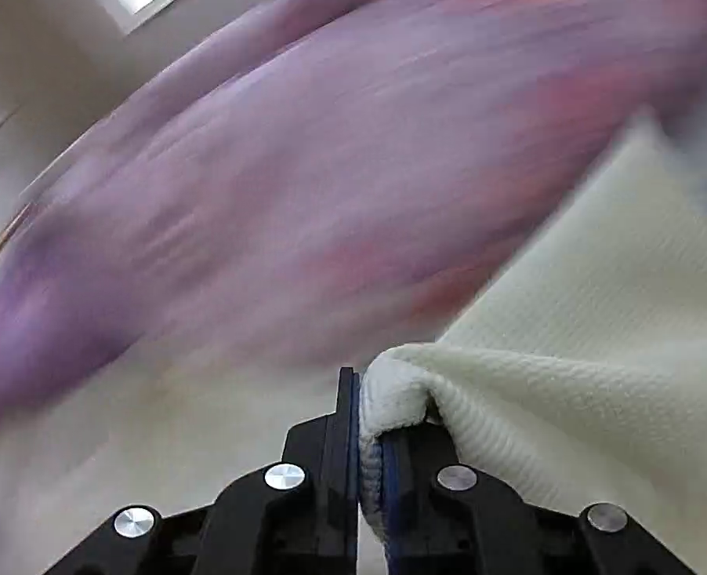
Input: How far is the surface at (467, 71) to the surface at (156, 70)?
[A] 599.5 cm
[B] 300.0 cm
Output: [B] 300.0 cm
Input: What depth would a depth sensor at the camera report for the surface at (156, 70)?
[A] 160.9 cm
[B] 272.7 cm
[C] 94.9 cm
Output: [B] 272.7 cm
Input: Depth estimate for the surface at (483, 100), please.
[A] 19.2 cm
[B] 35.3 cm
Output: [B] 35.3 cm
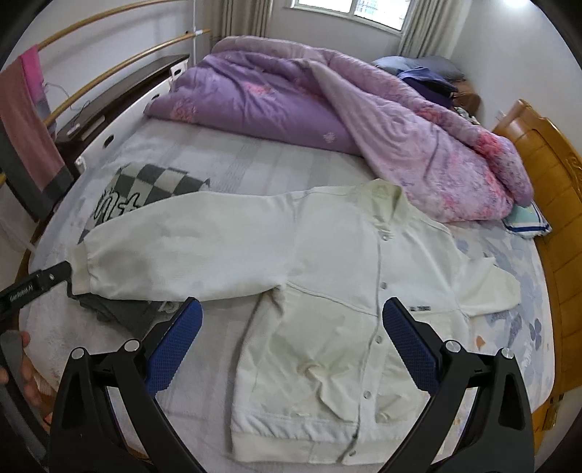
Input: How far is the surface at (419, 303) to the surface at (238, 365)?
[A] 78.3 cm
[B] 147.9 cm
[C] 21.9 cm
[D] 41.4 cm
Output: [D] 41.4 cm
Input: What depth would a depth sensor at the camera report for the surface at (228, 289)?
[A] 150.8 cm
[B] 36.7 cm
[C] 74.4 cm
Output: [B] 36.7 cm
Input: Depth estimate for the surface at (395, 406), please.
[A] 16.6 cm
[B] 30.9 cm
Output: [B] 30.9 cm
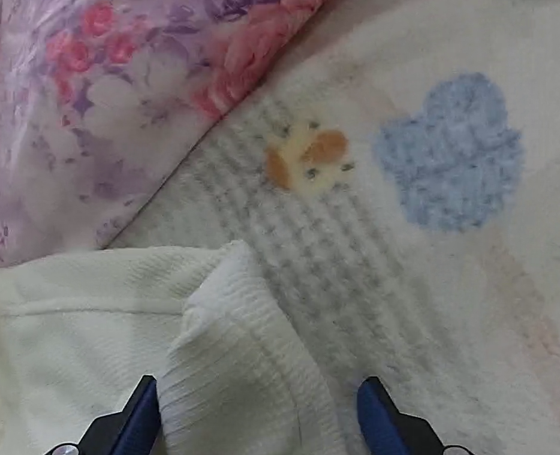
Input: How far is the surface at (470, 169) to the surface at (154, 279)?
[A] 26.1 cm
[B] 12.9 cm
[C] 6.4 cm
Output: [B] 12.9 cm
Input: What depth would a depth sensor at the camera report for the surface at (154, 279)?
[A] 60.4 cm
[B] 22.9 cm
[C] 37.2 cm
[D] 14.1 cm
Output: [D] 14.1 cm
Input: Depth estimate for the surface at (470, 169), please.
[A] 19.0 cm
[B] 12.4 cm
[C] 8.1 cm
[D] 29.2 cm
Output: [B] 12.4 cm
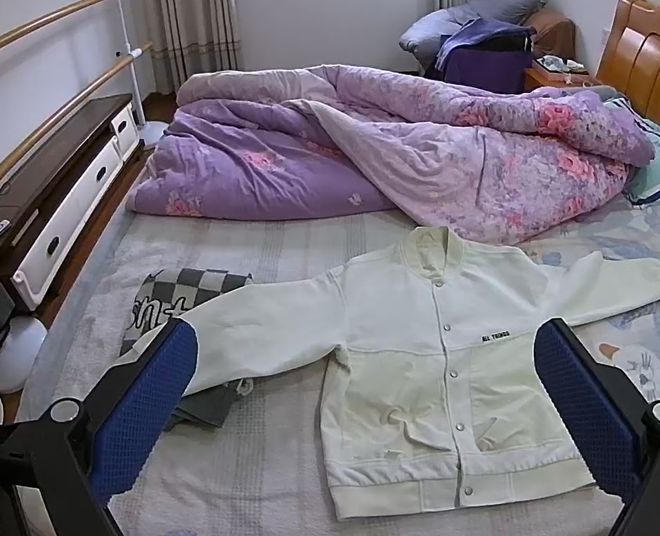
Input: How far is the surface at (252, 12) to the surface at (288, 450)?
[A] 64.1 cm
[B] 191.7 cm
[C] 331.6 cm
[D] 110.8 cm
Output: [C] 331.6 cm
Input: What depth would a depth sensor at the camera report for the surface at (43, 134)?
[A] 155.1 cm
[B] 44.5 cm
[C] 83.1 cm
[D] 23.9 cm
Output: [A] 155.1 cm
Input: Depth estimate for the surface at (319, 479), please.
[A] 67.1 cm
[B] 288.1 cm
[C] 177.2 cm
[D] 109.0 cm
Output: [A] 67.1 cm
